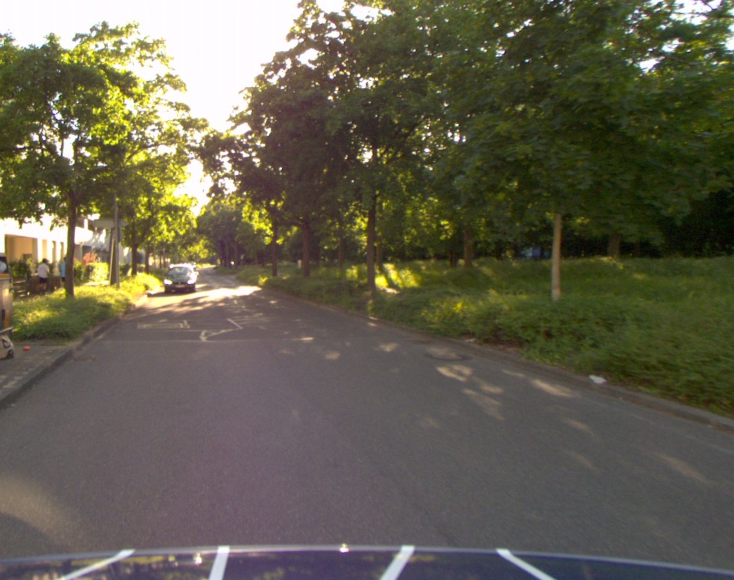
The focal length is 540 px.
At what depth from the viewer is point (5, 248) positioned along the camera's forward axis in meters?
29.7

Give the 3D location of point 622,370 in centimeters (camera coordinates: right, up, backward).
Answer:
(282, -94, -745)

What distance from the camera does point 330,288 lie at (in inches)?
876

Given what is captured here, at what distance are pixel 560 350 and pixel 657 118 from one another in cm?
372

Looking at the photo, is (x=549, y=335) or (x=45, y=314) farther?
(x=45, y=314)

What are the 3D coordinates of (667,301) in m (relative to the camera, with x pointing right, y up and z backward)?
(7.10, -0.26, -16.10)

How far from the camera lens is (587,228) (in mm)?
10133

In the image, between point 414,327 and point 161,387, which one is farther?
point 414,327

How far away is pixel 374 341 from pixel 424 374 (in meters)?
3.74

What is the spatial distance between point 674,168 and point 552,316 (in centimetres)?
323

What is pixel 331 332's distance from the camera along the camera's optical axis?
1382cm

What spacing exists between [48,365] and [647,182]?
1032cm

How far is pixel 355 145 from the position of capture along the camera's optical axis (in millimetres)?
21117

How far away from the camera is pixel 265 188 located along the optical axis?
27.0 meters

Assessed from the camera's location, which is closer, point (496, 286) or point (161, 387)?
point (161, 387)

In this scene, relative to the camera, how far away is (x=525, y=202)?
32.8ft

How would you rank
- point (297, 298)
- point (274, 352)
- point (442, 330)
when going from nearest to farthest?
1. point (274, 352)
2. point (442, 330)
3. point (297, 298)

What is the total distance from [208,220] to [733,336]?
66751mm

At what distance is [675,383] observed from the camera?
7.05 metres

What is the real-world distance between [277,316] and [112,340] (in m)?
7.10

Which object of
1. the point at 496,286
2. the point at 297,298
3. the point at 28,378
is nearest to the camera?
the point at 28,378

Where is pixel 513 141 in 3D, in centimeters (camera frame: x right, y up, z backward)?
(213, 235, -944)

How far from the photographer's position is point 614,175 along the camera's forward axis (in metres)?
9.72
